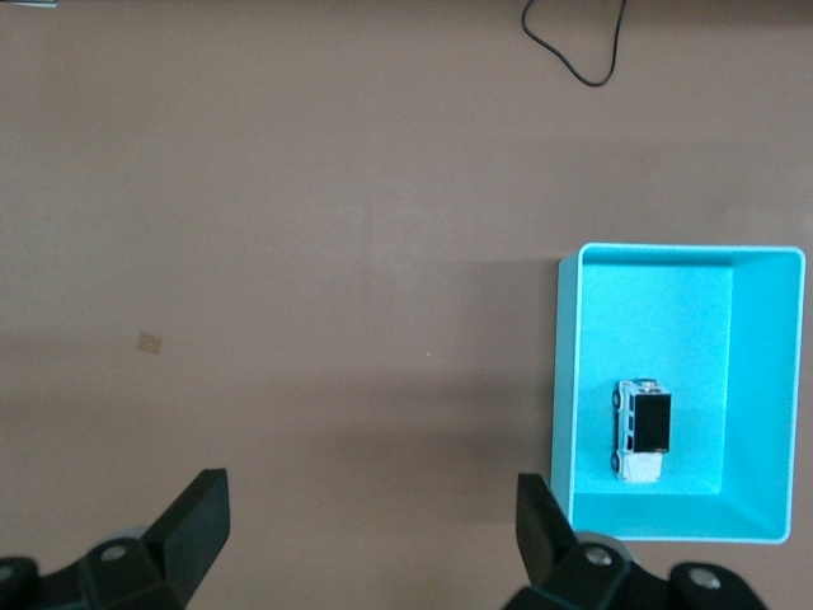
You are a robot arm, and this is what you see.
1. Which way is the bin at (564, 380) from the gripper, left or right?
right
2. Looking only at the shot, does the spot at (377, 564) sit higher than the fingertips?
no
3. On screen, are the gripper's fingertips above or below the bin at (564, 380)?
below
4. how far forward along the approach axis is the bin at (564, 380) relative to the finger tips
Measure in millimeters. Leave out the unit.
396
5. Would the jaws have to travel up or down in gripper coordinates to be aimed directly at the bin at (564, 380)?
down
